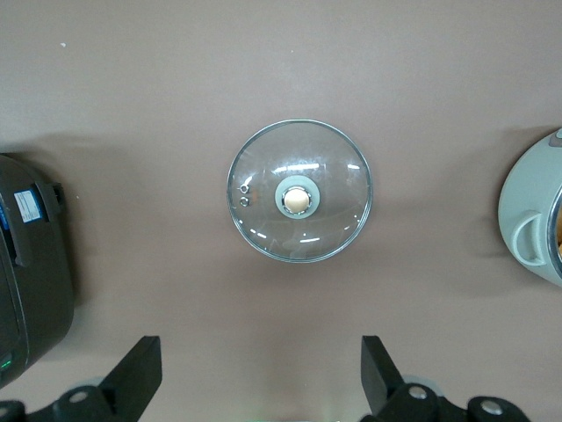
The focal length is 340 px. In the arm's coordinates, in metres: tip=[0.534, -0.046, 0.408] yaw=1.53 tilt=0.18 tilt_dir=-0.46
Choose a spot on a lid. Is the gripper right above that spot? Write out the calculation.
Lid: pixel (299, 189)
Going straight down, the gripper lands at: (294, 194)
Offset right in the image ≈ 0.008 m
Offset up in the image ≈ 0.006 m
Image right, in the arm's axes = (cos(yaw), sin(yaw)) = (cos(1.53), sin(1.53)) = (0.041, 0.999)
Image up, in the arm's axes = (-sin(yaw), cos(yaw)) = (-0.999, 0.041)
Move = offset right * image right + offset up * image up = 0.008 * (0.041, 0.999) + 0.006 * (-0.999, 0.041) = (-0.006, 0.008) m
Target = tip + move = (0.534, -0.046) + (-0.006, 0.008) = (0.528, -0.038) m
Length of the move = sqrt((-0.006)^2 + 0.008^2) = 0.010 m
Lined up (within 0.02 m)? 0.010 < 0.02, so yes
